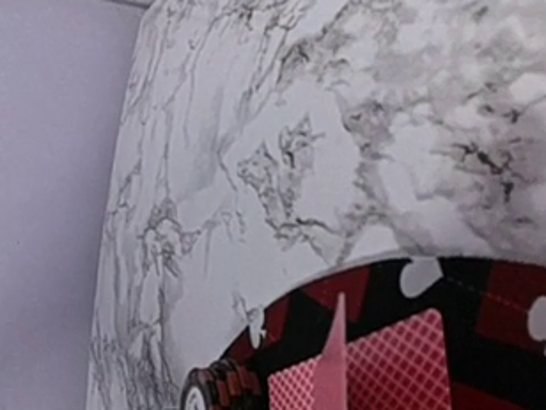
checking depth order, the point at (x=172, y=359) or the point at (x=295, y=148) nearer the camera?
The point at (x=295, y=148).
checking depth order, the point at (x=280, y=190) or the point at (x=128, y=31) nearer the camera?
The point at (x=280, y=190).
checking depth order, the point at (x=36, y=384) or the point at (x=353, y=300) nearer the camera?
The point at (x=353, y=300).
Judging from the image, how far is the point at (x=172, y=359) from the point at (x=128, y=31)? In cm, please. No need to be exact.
44 centimeters.
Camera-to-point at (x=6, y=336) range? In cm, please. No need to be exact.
63 centimeters.
